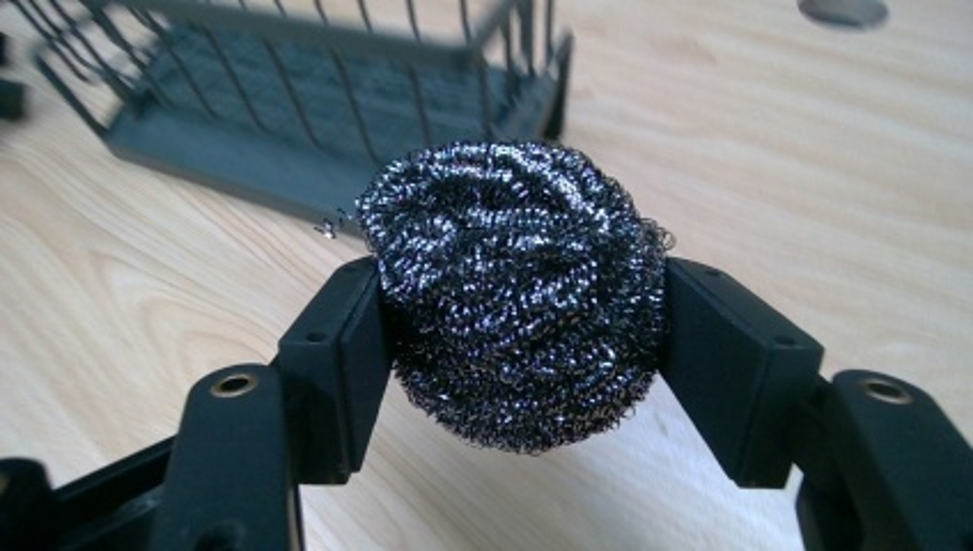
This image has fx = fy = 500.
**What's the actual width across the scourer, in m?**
0.052 metres

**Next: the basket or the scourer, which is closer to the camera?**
the scourer

